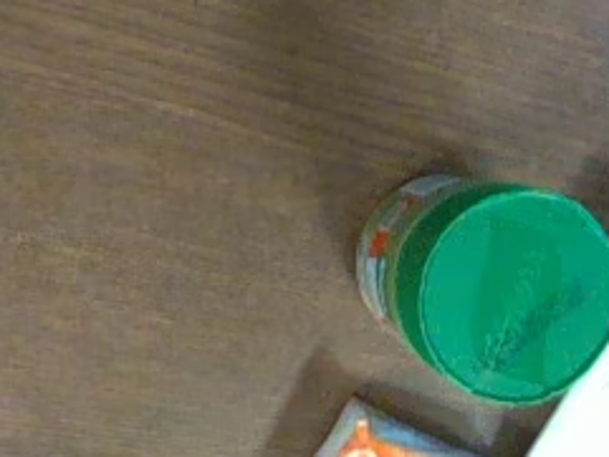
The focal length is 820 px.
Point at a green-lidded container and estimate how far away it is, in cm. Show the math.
Location: (488, 263)
Opposite edges: (422, 354), (564, 196)
Span in pixels = √((564 - 422)² + (354 - 196)²) = 212 px
True span ≈ 6.3 cm
Distance from the camera = focal length × true span / span in pixels = 820 × 6.3 / 212 = 24.4 cm
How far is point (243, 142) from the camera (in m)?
0.312
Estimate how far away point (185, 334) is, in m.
0.312
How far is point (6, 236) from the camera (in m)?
0.298
